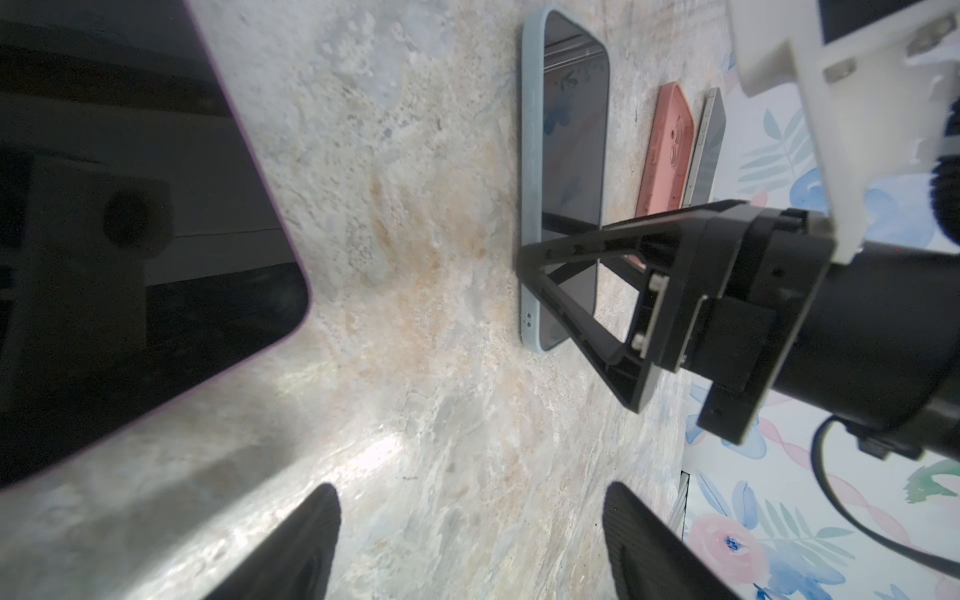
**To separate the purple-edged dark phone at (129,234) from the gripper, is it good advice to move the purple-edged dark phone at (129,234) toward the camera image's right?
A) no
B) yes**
A

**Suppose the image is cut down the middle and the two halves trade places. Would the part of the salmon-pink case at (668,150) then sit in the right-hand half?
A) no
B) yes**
A

